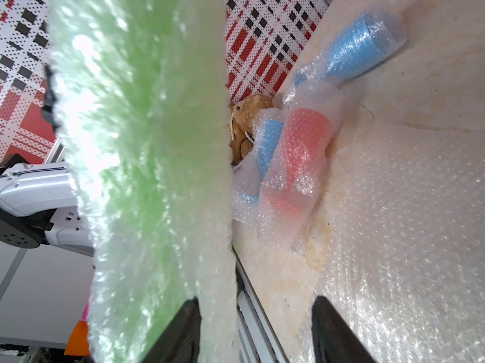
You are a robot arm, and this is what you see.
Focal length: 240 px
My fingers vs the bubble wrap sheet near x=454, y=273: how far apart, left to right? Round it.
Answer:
right by 8 inches
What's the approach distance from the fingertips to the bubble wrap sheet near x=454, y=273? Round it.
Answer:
about 4 inches
